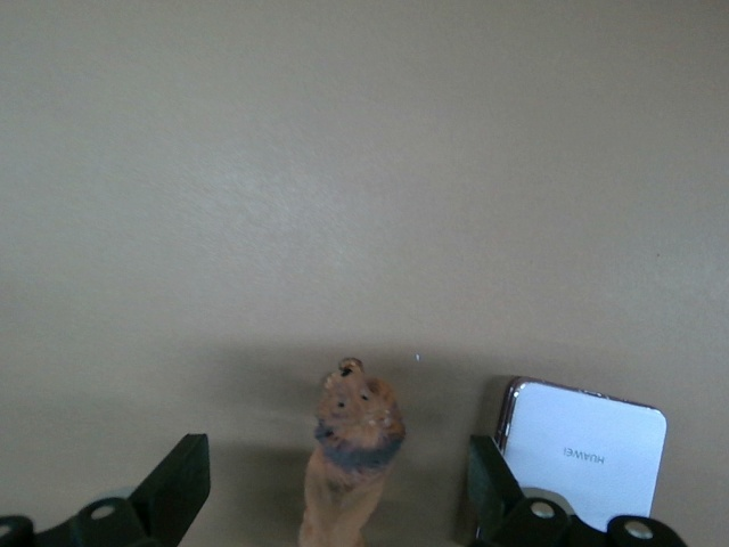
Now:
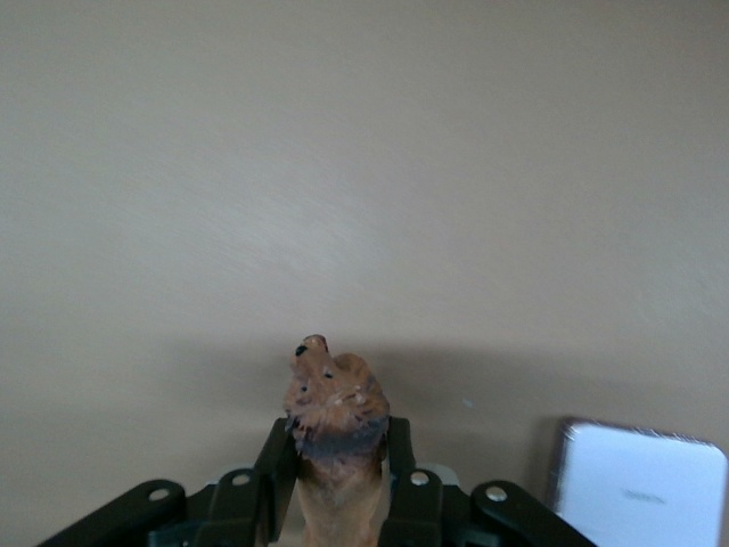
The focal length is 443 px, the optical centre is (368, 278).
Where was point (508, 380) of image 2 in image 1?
[459, 335]
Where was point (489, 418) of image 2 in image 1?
[437, 373]
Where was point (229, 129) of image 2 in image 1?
[195, 72]
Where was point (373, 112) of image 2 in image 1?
[338, 63]
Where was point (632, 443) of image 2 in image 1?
[576, 403]
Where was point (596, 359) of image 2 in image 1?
[547, 320]
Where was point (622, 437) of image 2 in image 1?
[567, 396]
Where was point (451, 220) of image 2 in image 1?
[410, 174]
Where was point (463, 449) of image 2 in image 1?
[409, 402]
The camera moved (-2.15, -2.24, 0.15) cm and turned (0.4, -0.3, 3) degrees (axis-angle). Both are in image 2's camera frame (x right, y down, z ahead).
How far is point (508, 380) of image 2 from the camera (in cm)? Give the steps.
In image 1: (459, 335)
Lens distortion: small
Without the rotation = (459, 335) rotated by (-0.4, 0.3, -3) degrees = (464, 333)
Shift in y = 333 - 380 = -47 px
Pixels from centre = 333 - 278 = 55 px
Depth = (focal length · move down - pixels from centre · move ahead) / shift = (443 · (-2.24) - 55 · 0.15) / (-47) = (-992.32 - 8.25) / (-47) = -1000.57 / (-47) = 21.3 cm
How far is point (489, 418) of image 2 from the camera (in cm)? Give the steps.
In image 1: (437, 373)
Lens distortion: small
Without the rotation = (437, 373) rotated by (-0.4, 0.3, -3) degrees = (444, 373)
Shift in x = 444 - 489 = -45 px
Pixels from centre = 444 - 368 = 76 px
Depth = (focal length · move right - pixels from centre · move ahead) / shift = (443 · (-2.15) - 76 · 0.15) / (-45) = (-952.45 - 11.4) / (-45) = -963.85 / (-45) = 21.4 cm
